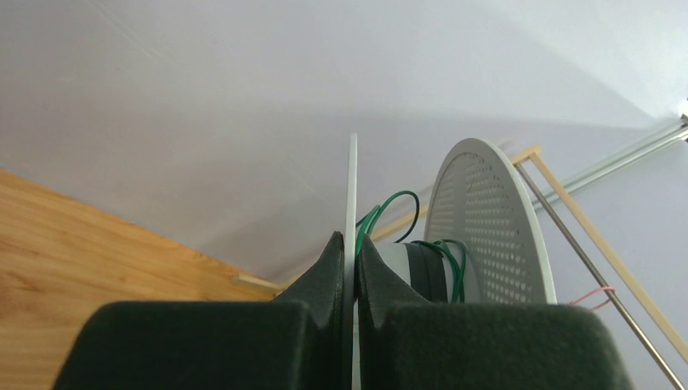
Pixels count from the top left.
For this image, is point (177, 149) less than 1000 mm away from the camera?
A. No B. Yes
B
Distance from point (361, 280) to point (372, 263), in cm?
1.3 cm
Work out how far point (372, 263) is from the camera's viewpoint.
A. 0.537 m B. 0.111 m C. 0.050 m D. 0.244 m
B
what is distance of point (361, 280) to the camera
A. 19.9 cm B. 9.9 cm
B
